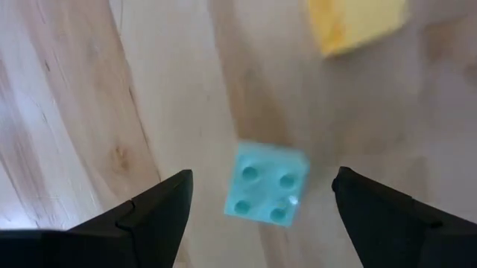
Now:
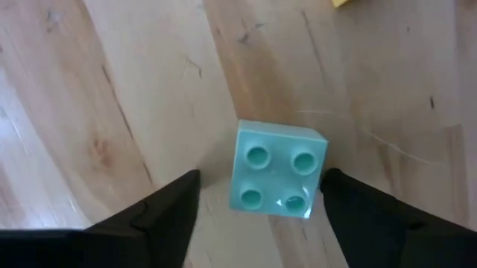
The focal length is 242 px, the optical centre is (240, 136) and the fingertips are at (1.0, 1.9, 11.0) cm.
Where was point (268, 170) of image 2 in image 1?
[258, 185]
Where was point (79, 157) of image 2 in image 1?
[102, 160]
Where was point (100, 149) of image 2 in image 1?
[120, 155]
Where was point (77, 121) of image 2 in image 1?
[104, 131]
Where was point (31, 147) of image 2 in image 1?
[63, 148]
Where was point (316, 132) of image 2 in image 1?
[300, 157]
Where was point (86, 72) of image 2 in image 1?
[115, 92]
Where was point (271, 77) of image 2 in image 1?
[269, 106]
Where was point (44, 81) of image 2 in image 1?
[80, 96]
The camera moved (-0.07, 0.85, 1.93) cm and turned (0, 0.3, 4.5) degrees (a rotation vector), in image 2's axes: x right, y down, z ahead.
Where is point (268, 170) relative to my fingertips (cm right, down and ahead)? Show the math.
Same point in image 1: (258, 185)
Lens distortion: small, but there's too little parallax to triangulate reliably
Estimated depth ≈ 8.0 cm
Right of the camera = (x − centre x) × depth / focal length = (268 − 240) × 8.0 / 242 = 0.9 cm
Down from the camera = (y − centre y) × depth / focal length = (170 − 136) × 8.0 / 242 = 1.1 cm
Offset = (right, down, depth) − fingertips = (0.9, 1.1, 8.0) − (1.0, 1.9, 11.0) = (-0.1, -0.8, -3.0) cm
Between the fingers? maybe
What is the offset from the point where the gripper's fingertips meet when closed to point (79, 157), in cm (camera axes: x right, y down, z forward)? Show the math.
Same point in image 1: (102, 160)
Lens distortion: small
Corrected for the turn = (102, 160) rotated by (0, -0.3, -4.5) degrees = (103, 171)
Shift in x = 103 − 79 = 24 px
Pixels from centre = 103 − 240 = -137 px
Depth = (focal length × move right − pixels from centre × move ahead) / shift = (242 × (-0.07) − (-137) × 1.93) / 24 = (-16.94 − (-264.41)) / 24 = 247.47 / 24 = 10.3 cm
Right of the camera = (x − centre x) × depth / focal length = (79 − 240) × 10.3 / 242 = -6.9 cm
Down from the camera = (y − centre y) × depth / focal length = (157 − 136) × 10.3 / 242 = 0.9 cm
Offset = (right, down, depth) − fingertips = (-6.9, 0.9, 10.3) − (1.0, 1.9, 11.0) = (-7.9, -1.0, -0.7) cm
Between the fingers? no
